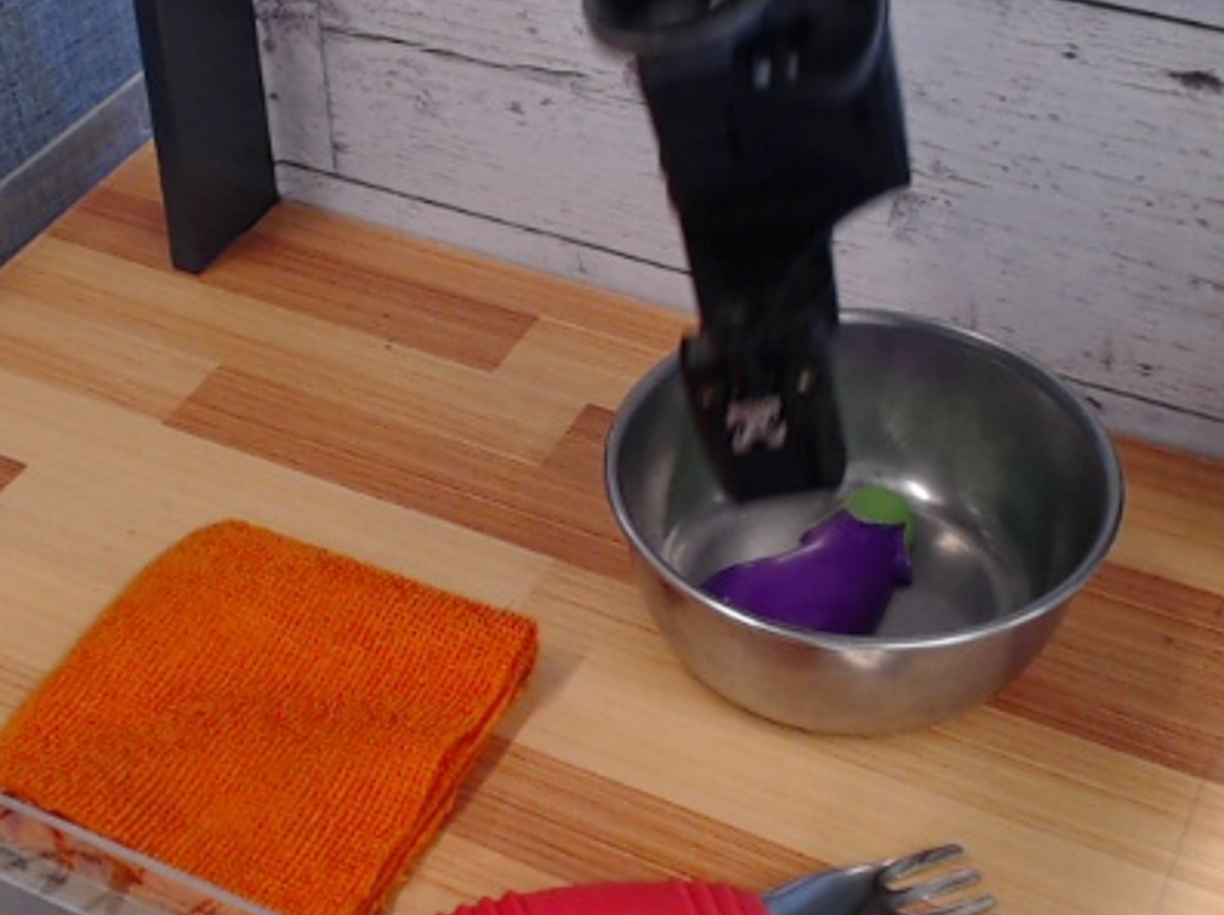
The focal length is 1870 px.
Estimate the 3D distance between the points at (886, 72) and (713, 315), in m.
0.056
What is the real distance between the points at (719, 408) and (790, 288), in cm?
7.7
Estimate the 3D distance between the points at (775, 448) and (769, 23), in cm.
9.2
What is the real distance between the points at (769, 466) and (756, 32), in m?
0.095
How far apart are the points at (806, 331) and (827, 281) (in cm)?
7.9
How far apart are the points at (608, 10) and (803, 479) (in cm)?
10.9
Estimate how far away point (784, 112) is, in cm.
35.9
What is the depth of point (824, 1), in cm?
34.1
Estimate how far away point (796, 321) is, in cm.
37.0
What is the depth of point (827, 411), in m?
0.377
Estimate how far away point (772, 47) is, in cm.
34.9
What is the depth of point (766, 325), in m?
0.366
